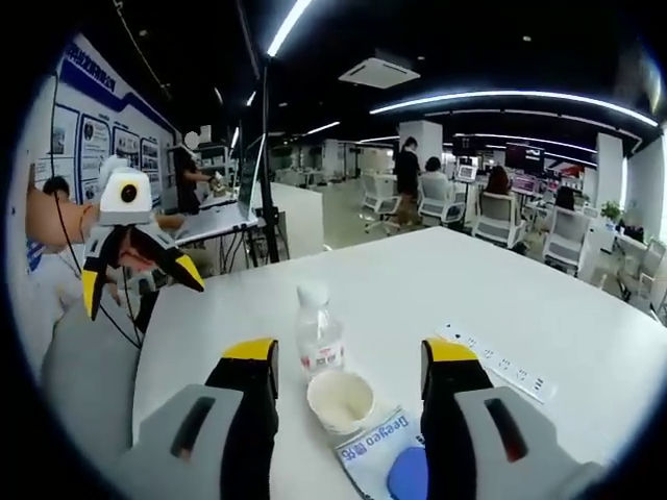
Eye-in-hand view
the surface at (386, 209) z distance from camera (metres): 3.21
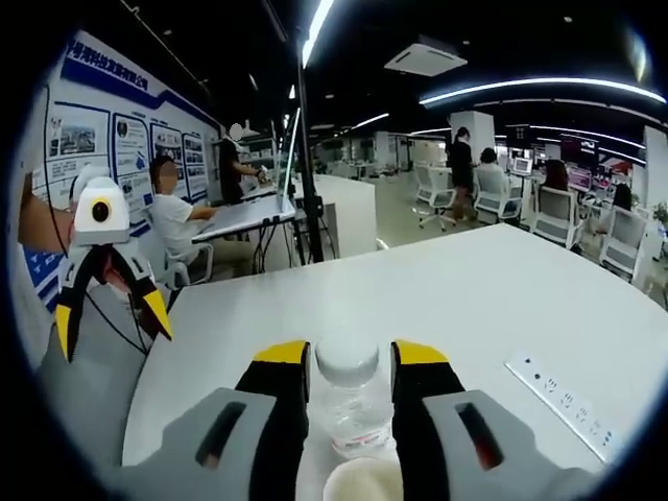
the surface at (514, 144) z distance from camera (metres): 2.41
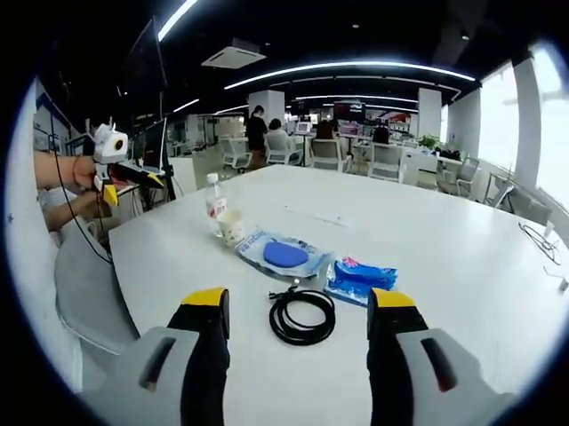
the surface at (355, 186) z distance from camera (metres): 0.89
